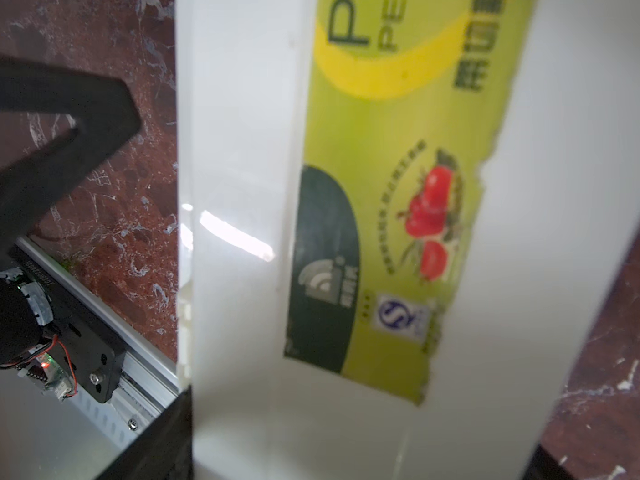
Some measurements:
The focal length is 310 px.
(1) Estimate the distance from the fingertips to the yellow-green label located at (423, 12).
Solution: Approximately 3.7 in
